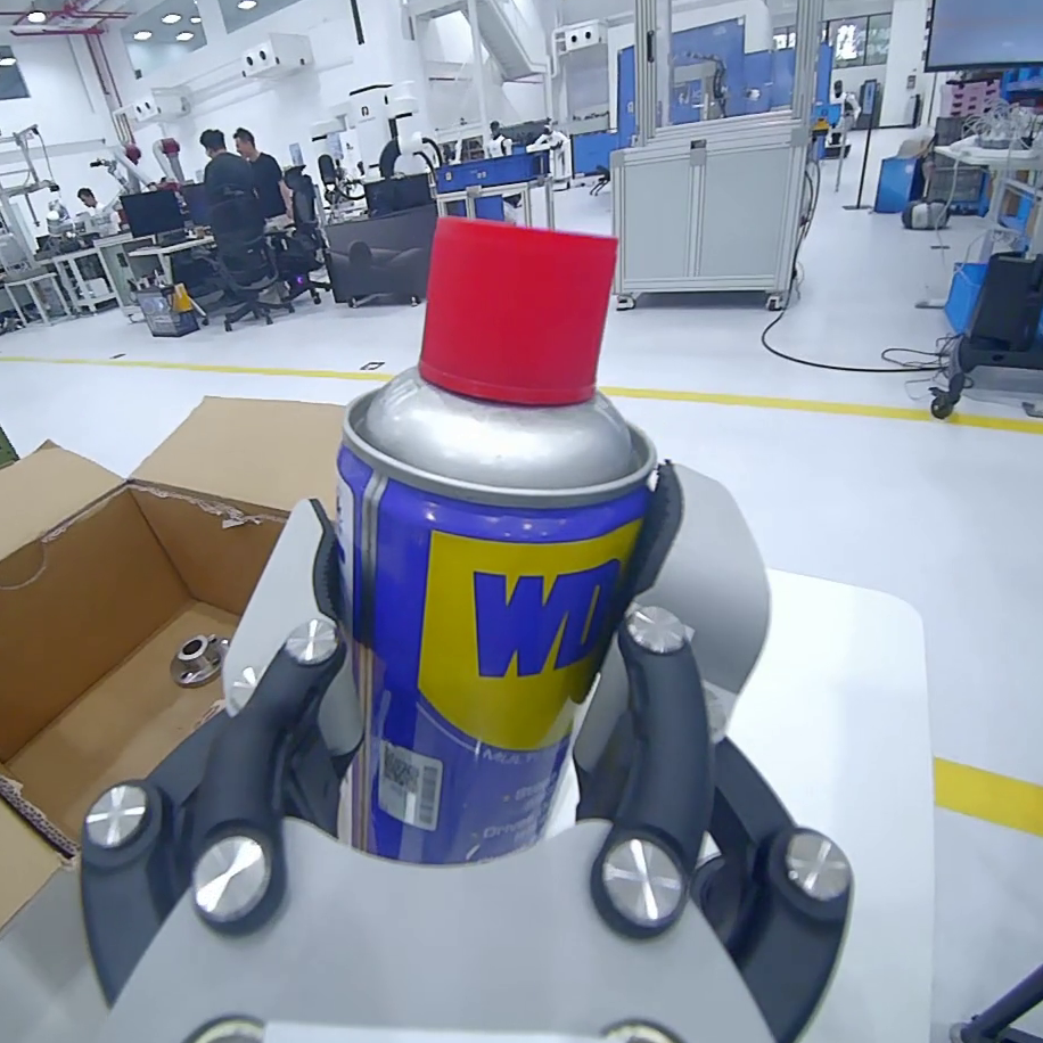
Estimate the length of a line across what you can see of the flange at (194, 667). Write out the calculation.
Real span ≈ 4.8 cm
Edges: (187, 687), (206, 635)
Apparent span = √((206 − 187)² + (687 − 635)²) = 55 px
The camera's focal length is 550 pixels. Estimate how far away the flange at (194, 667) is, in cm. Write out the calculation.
Depth = focal length × real span / apparent span = 550 × 4.8 / 55 = 48.0 cm
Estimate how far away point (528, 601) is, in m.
0.09
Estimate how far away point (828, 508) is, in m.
1.49
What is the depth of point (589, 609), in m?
0.10
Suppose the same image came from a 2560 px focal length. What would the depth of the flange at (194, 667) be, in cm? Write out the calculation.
Depth = focal length × real span / apparent span = 2560 × 4.8 / 55 = 223.4 cm
